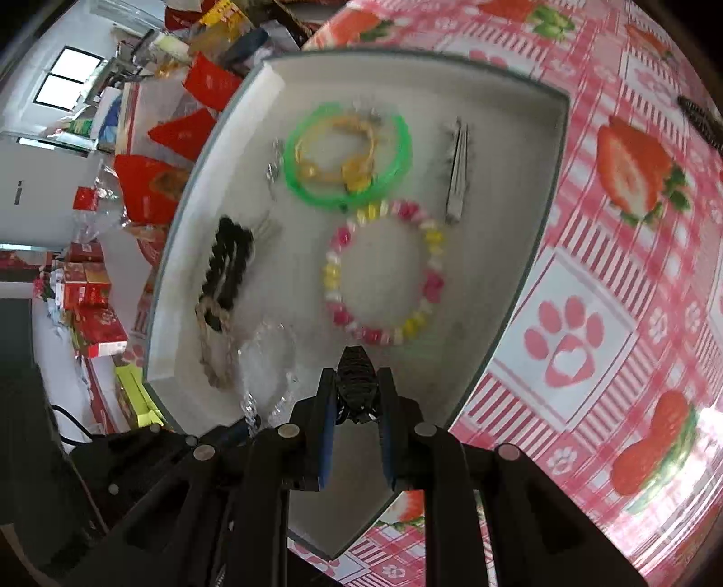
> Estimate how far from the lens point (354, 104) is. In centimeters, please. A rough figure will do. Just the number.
14
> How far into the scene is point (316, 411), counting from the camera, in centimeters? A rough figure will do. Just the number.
9
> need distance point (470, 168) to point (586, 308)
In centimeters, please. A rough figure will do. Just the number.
9
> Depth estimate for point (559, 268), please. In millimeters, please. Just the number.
109
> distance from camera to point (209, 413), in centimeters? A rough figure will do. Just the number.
19
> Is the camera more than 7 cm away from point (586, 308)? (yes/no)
Yes.
